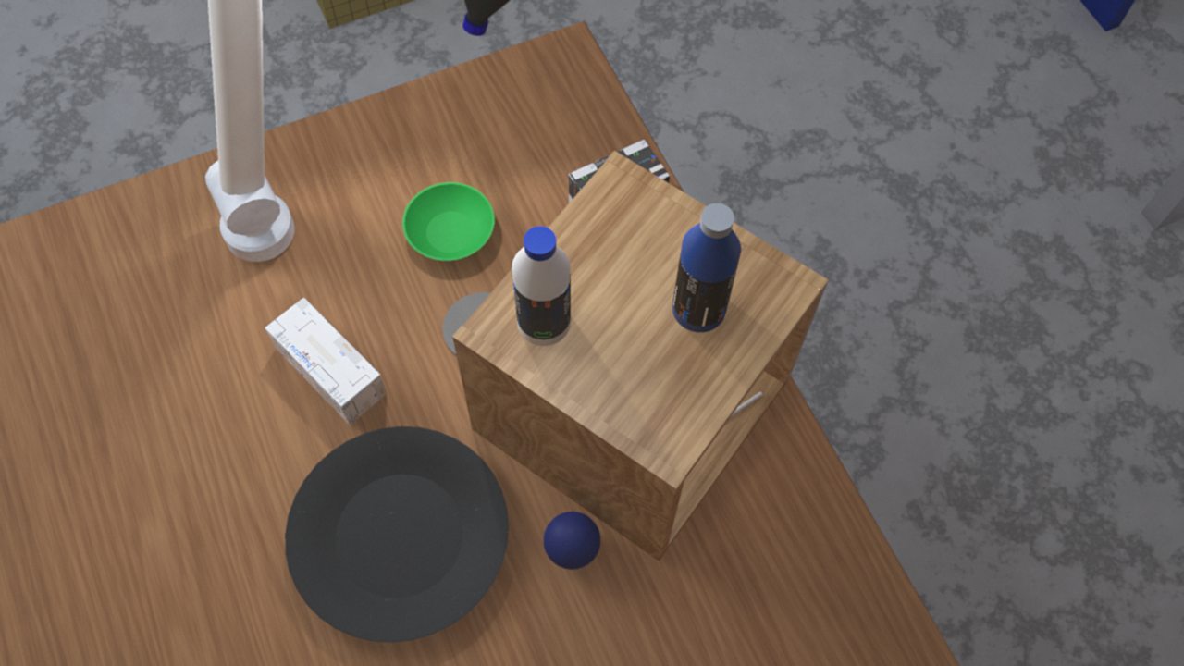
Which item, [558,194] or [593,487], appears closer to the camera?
[593,487]

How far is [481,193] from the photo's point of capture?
157.5 centimetres

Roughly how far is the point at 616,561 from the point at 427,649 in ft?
0.783

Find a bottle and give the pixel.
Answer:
(707, 270)

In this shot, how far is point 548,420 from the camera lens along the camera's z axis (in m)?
1.240

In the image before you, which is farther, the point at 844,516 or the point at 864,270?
the point at 864,270

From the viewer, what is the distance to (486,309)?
4.070 feet

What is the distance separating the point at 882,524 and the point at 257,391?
4.195ft

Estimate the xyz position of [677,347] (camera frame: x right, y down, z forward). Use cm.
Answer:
(8.9, 1.5, 122.4)

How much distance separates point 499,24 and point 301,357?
1553 mm

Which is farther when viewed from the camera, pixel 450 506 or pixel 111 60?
pixel 111 60

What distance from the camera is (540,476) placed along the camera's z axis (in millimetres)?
1429

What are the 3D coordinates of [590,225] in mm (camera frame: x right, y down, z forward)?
(-2, -118, 1288)

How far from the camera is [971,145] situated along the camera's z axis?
2647mm

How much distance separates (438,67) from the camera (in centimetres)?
272.5

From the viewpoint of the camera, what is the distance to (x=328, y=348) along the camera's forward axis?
1441mm

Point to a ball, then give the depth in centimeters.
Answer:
[572,540], 133.1 centimeters

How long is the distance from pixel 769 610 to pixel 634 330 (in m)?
0.385

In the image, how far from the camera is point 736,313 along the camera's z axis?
1243 mm
